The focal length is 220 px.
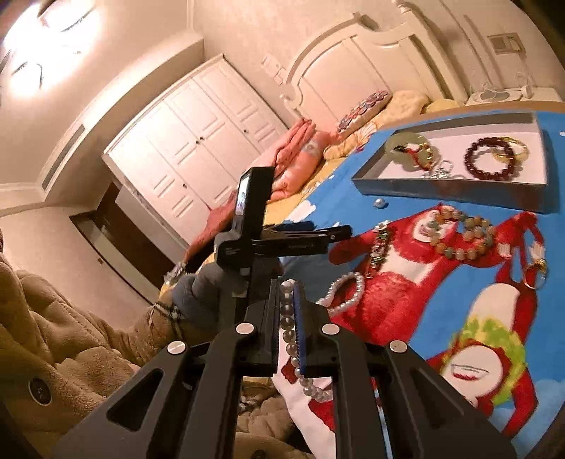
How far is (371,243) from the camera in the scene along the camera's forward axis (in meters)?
0.243

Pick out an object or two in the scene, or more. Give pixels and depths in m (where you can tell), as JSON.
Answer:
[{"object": "pearl bracelet", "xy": [291, 339]}, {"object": "gold ring", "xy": [535, 274]}, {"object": "colored bead bracelet", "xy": [459, 237]}, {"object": "dark red bead bracelet", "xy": [491, 159]}, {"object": "shallow grey jewelry box", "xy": [448, 189], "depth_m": 0.181}]

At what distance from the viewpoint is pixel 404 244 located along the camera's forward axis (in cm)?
20.3

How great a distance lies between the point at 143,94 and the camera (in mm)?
1860

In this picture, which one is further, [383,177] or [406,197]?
[383,177]

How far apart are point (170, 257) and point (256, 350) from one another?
2.863 m

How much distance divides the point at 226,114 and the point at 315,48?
1.348m

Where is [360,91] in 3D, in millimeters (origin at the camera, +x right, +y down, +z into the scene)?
(492, -910, 1122)

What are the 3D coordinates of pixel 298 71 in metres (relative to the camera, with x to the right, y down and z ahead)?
(0.109, -1.248, 1.337)

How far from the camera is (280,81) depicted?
5.555ft

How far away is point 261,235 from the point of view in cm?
24.2

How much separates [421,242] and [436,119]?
32.8 centimetres

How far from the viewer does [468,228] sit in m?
0.150

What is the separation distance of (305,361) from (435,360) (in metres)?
0.116

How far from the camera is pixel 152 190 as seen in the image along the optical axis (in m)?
2.009

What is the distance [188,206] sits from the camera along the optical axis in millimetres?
2186

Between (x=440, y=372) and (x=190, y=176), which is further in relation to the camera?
(x=190, y=176)

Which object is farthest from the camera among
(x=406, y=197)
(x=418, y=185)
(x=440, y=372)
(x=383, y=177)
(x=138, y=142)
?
(x=138, y=142)
